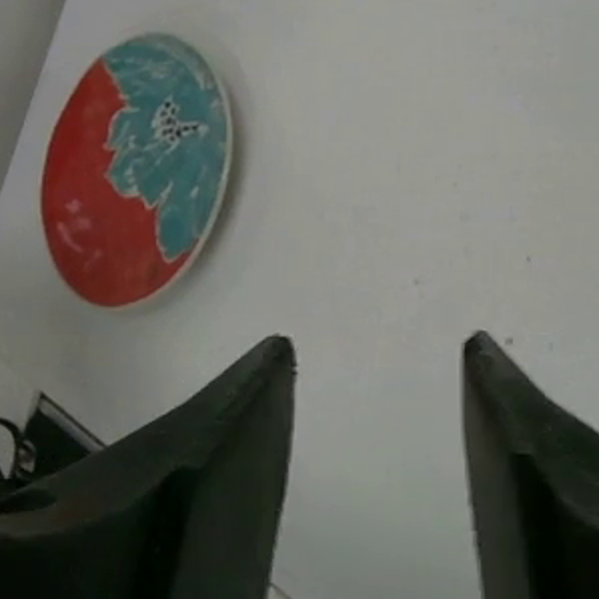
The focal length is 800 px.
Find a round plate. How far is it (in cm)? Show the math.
Position in the image: (141, 147)
Edges: (102, 305), (169, 37)
Size in the image = sqrt((169 - 102)**2 + (305 - 37)**2) = 276 px
Actual size ~ 20.9 cm
Depth = focal length * actual size / size in the image = 800 * 20.9 / 276 = 60.6 cm
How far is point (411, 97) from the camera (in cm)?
49.3
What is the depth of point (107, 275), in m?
0.602
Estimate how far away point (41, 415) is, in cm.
64.5
